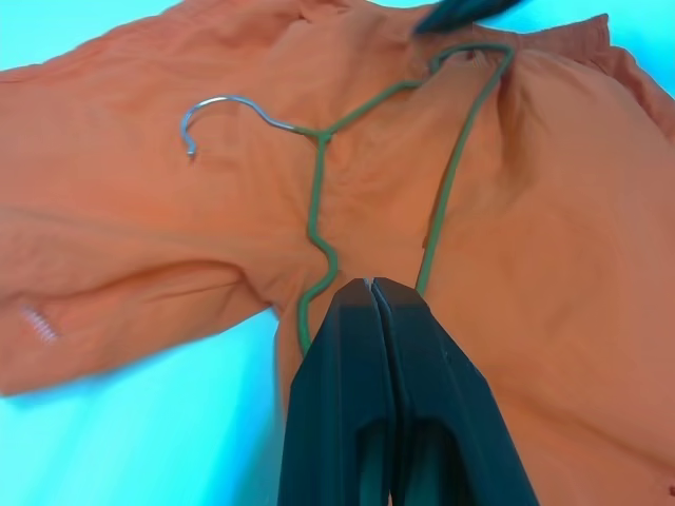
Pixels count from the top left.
### Can you measure pixel 601,252 to pixel 154,383? Use inches. Digits only.
7.5

### what depth is pixel 536,313 at
Use inches. Digits only.
6.2

### Can you tell me which is farther away, pixel 123,71 or pixel 601,252?
pixel 123,71

### From where this photo was taken, how far away is pixel 154,383? Use inches. Digits only.
6.5

### How far away does pixel 57,250 sit from the point where this was shot? Use inches. Digits only.
7.0

### Can you estimate how far pixel 531,275 is from pixel 536,313? Use inches. Digits only.
0.8

